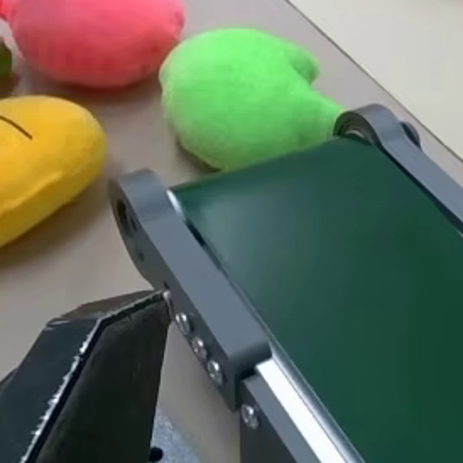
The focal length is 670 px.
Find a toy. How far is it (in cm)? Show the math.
Location: (97, 26)
Edge pixels: (9, 24), (183, 24)
Size in the image = 183 − 9 = 174 px
True size ≈ 9.0 cm
Distance from the camera = focal length × true size / size in the image = 670 × 9.0 / 174 = 34.7 cm
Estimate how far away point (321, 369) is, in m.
0.195
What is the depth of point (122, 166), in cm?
33.4
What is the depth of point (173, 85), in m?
0.321
